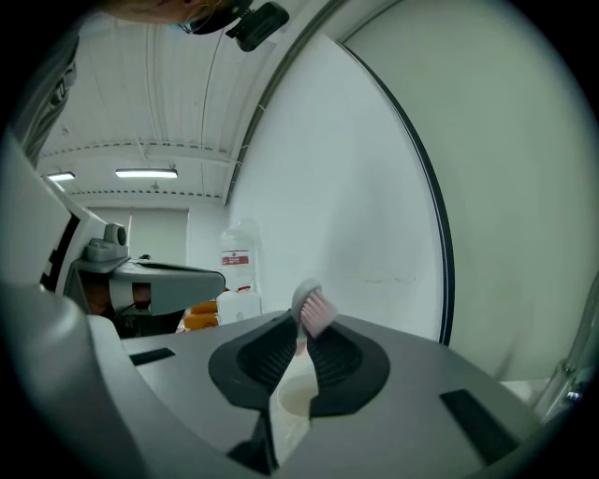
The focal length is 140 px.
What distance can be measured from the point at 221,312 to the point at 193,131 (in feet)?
7.974

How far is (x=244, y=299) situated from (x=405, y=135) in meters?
1.137

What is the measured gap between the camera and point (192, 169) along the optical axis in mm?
2335

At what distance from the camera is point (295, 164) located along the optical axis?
614mm

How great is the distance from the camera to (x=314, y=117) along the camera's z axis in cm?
49.3

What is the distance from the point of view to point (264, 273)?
900 millimetres

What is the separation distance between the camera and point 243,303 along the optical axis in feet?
2.965

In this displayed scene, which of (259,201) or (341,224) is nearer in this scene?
(341,224)

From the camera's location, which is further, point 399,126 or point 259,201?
point 259,201

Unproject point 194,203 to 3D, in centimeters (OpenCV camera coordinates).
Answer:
(-306.7, -103.9, 345.1)

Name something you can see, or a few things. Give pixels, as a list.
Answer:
- toothbrush (314,308)

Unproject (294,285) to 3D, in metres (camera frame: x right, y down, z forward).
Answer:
(-0.026, 0.194, 0.574)

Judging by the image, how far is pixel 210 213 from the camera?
362.3cm

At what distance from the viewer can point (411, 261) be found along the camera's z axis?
0.224m

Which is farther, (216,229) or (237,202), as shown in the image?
(216,229)

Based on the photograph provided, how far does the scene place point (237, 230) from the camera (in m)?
1.030

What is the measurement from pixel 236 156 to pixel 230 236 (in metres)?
1.696

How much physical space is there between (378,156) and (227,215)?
4.246 metres
